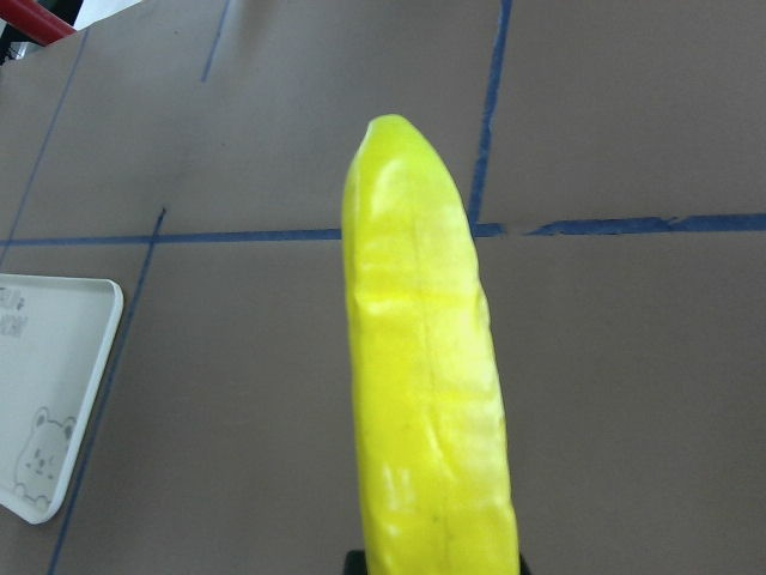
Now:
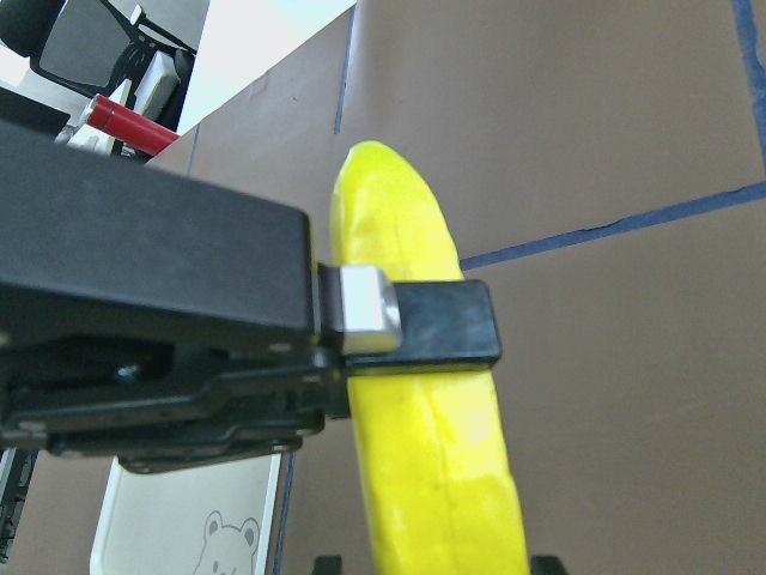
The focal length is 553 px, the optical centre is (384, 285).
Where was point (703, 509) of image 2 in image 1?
hidden
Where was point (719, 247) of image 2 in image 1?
hidden
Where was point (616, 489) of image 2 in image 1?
[322, 430]
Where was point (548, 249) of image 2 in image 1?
[328, 238]
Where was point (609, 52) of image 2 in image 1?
[410, 81]
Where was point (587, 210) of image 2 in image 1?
hidden
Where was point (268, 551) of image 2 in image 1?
[81, 445]
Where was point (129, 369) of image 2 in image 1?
out of view
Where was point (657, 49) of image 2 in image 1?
[438, 91]
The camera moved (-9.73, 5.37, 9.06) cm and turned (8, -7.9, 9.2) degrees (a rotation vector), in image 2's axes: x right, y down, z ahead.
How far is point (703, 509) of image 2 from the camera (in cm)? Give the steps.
Same point in image 1: hidden, so can't triangulate
Depth by eye ≈ 27.7 cm
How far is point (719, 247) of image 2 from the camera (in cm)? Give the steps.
Same point in image 1: hidden, so can't triangulate
Depth by eye ≈ 30.8 cm
